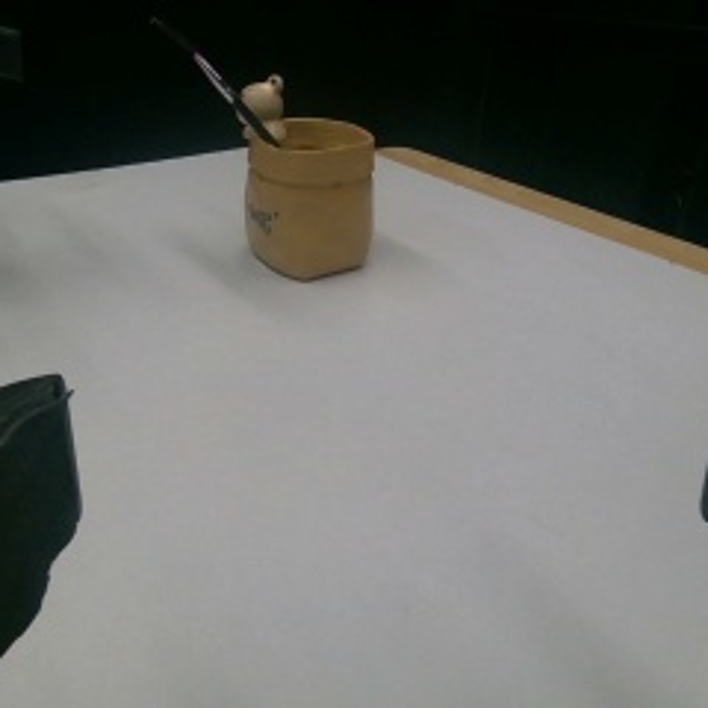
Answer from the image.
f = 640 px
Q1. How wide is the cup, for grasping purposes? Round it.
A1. 0.07 m

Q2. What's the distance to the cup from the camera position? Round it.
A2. 0.35 m

